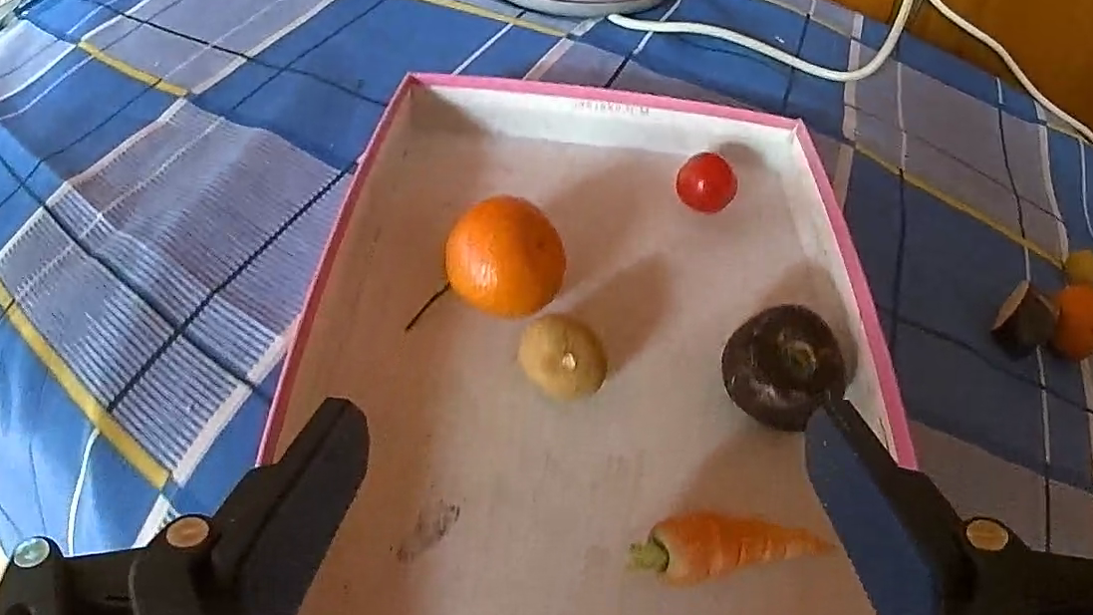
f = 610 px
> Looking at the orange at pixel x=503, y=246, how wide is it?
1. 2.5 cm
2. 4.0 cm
2. 4.0 cm
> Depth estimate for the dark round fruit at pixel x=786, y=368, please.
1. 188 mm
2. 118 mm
1. 188 mm
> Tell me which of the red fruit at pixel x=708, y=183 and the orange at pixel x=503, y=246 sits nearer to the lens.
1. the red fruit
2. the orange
2. the orange
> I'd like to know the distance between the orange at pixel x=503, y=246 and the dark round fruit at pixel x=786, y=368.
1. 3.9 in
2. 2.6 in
1. 3.9 in
